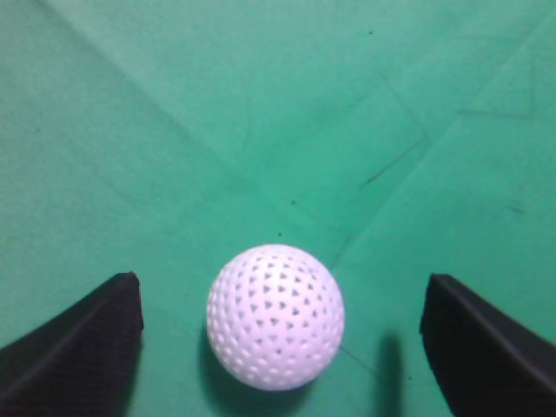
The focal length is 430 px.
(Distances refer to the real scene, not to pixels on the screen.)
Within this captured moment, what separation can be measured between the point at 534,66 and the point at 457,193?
6.1 centimetres

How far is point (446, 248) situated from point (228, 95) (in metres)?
0.096

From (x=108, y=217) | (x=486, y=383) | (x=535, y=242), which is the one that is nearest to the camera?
(x=486, y=383)

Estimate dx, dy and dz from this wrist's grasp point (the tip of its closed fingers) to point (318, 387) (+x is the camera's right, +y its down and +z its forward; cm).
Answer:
(1.2, 3.4, 2.6)

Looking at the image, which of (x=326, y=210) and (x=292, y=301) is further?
(x=326, y=210)

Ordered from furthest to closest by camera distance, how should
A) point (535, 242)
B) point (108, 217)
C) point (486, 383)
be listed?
point (535, 242) > point (108, 217) > point (486, 383)

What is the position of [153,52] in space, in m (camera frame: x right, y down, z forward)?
(-0.042, -0.048, 0.147)

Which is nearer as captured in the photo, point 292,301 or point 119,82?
point 292,301

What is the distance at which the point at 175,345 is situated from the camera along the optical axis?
0.141 m

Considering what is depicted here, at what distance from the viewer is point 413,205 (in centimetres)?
15.7

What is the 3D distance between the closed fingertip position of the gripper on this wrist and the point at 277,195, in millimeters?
43

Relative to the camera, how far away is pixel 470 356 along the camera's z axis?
0.311 feet

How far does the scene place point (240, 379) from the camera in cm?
11.1

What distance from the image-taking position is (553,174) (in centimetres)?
16.7

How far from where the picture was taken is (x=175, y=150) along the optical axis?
145 millimetres

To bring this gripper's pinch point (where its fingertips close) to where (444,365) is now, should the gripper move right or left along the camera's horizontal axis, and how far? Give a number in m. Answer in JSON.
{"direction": "right", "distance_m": 0.039}

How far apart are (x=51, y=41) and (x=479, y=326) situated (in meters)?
0.149

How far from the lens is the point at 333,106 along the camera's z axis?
156mm

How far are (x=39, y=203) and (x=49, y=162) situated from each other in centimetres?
1.4

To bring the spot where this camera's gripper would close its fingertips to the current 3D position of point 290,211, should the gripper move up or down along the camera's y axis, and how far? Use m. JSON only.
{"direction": "up", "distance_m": 0.026}

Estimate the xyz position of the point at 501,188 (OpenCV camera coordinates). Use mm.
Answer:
(85, -2, 164)

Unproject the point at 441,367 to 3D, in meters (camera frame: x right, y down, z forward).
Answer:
(0.041, 0.044, 0.108)

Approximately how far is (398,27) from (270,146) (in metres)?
0.067

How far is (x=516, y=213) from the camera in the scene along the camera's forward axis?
0.537 ft

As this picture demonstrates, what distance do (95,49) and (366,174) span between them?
102 mm

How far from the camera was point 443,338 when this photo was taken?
107 mm
